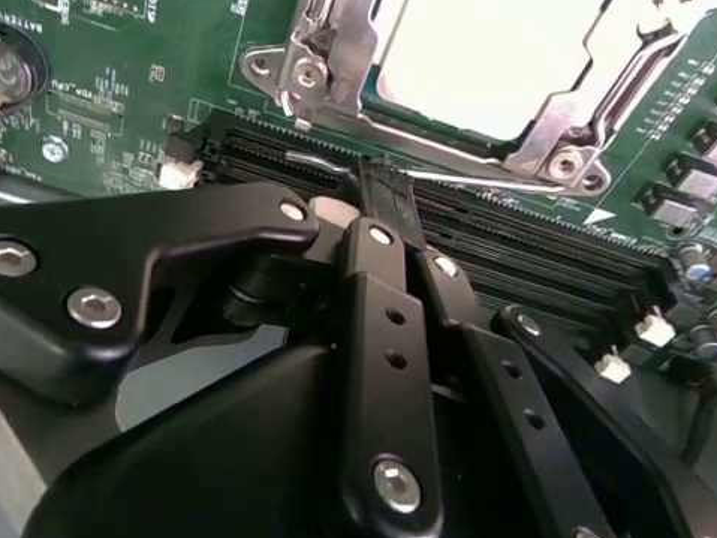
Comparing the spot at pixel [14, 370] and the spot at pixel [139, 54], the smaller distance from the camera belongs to the spot at pixel [14, 370].
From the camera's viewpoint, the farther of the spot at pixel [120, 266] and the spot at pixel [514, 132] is the spot at pixel [514, 132].
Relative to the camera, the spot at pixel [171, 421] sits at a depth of 6.8 centimetres.
